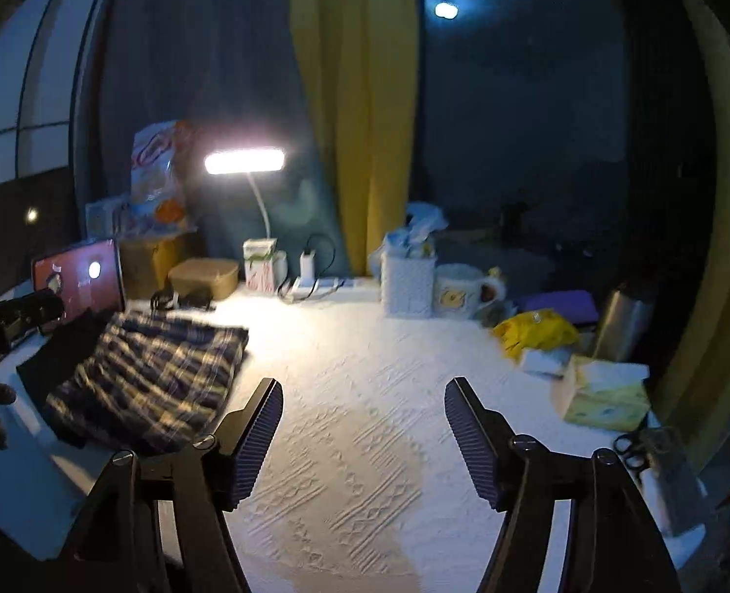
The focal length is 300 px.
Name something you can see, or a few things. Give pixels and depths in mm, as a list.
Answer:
- pants (152, 379): 311 mm
- table (368, 398): 371 mm

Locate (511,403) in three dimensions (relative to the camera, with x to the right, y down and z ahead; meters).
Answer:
(0.195, 0.142, 0.348)

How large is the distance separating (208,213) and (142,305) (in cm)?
27.2

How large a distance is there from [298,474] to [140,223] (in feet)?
2.209

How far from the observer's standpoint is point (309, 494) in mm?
243

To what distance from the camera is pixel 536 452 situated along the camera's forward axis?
0.218ft

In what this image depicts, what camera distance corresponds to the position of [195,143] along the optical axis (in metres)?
0.553

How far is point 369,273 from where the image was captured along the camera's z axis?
0.678 m

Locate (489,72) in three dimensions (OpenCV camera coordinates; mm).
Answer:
(336, -609, 597)

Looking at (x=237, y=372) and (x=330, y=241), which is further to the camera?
(x=330, y=241)

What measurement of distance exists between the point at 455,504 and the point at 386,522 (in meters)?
0.069

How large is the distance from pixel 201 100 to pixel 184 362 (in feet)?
1.835

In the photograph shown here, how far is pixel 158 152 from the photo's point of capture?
549mm

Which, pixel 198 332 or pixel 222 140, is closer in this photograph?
pixel 198 332

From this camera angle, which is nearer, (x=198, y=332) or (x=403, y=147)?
(x=198, y=332)

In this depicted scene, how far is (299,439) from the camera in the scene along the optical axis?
307 millimetres

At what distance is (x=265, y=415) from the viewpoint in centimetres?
9.6

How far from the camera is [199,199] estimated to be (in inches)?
24.66
